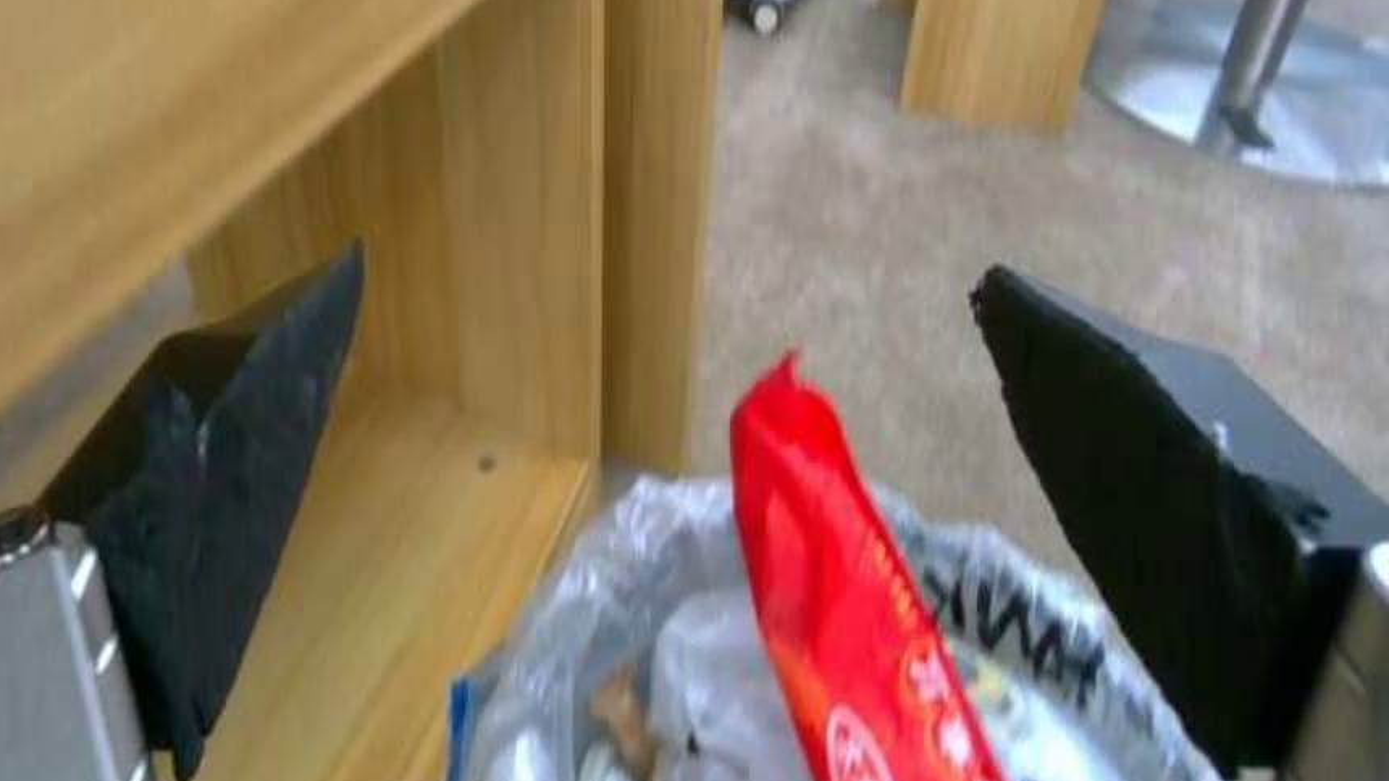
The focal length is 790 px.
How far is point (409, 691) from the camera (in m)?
0.476
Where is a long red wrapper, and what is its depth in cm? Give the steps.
Location: (848, 612)
Edges: (762, 638), (910, 571)
Size in pixels = √((910 - 762)² + (638 - 571)²) = 162 px
Real size ≈ 5.8 cm
Distance from the camera = focal length × real size / size in pixels = 790 × 5.8 / 162 = 28.3 cm
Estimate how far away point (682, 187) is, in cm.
59.1
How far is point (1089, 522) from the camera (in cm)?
10.1
